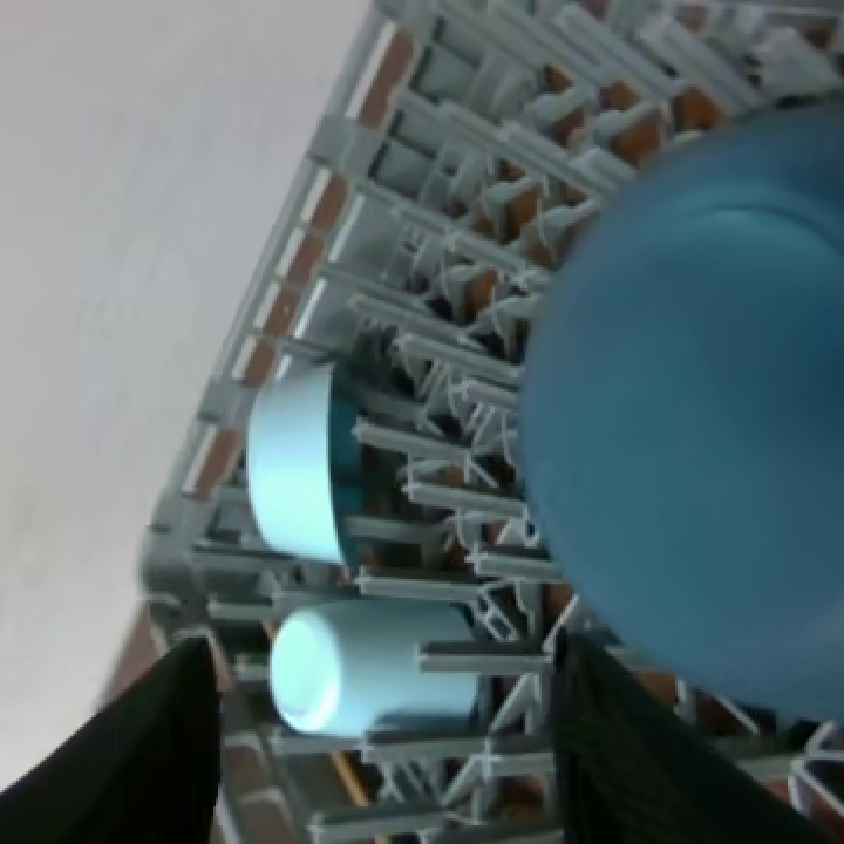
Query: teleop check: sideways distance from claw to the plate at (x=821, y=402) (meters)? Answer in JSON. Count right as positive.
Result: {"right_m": 0.123}
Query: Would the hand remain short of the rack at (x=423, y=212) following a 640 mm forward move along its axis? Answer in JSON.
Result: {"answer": false}
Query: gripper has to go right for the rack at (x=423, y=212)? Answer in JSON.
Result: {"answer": true}
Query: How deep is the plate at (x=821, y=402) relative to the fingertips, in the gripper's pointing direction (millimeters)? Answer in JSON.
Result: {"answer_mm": 119}
